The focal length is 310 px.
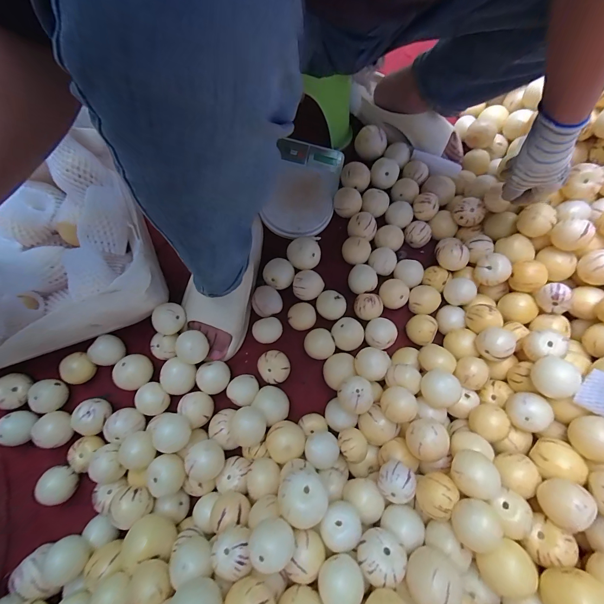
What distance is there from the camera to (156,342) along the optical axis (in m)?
0.524

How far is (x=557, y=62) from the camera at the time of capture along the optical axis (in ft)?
1.086

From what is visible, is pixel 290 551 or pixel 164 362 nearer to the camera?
pixel 290 551

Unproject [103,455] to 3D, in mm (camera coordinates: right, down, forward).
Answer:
(-293, 226, 455)

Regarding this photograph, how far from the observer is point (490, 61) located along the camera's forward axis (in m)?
0.461

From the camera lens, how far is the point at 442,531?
38.8 cm

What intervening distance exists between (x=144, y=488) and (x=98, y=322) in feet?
0.842

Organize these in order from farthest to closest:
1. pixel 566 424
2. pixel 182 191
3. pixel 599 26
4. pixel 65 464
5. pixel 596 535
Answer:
pixel 65 464
pixel 566 424
pixel 596 535
pixel 599 26
pixel 182 191

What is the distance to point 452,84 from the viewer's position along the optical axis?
20.06 inches

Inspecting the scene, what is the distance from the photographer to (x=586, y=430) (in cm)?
40.6

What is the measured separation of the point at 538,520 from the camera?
15.25 inches

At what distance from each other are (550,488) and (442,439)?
0.448 feet

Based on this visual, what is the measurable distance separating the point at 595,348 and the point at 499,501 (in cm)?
29.5

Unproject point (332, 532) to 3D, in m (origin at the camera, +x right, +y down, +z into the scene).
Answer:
(0.037, 0.280, 0.375)

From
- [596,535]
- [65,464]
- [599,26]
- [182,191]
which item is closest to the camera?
[182,191]

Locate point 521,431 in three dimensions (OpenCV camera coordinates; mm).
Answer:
(325, 193, 458)

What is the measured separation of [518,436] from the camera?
1.496 feet

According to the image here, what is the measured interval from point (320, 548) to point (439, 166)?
0.687m

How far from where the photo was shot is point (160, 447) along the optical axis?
45.1cm

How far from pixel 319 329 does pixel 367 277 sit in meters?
0.135

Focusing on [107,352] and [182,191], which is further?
[107,352]

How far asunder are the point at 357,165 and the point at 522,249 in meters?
0.344

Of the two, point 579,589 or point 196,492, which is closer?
point 579,589
